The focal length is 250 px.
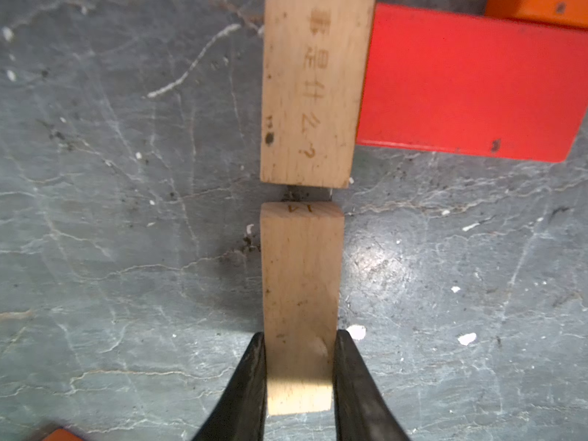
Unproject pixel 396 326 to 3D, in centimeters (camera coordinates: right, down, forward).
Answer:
(4.4, 4.2, 10.5)

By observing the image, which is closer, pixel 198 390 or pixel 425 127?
pixel 425 127

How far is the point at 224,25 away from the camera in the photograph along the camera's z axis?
2.60 inches

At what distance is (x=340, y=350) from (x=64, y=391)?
0.411 feet

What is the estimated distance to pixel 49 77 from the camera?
70mm

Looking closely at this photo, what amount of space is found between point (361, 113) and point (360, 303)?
0.070 m

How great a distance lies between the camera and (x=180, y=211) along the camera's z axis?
0.085 m

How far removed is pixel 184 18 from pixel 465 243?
11.5cm

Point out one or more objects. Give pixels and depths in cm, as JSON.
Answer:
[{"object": "stem block", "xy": [308, 94], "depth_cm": 5.9}]

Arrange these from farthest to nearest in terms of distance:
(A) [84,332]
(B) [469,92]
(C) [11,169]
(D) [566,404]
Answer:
(D) [566,404] → (A) [84,332] → (C) [11,169] → (B) [469,92]

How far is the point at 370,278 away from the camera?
3.80 inches

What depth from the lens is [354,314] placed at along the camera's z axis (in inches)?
4.04

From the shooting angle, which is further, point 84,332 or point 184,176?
point 84,332

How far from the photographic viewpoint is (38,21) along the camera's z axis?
0.066 metres

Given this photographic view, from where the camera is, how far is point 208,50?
0.068 m

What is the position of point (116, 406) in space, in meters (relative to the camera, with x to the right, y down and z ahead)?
(-0.082, 0.080, 0.119)

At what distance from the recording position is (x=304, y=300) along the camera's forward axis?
3.14 inches

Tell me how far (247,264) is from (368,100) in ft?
0.213
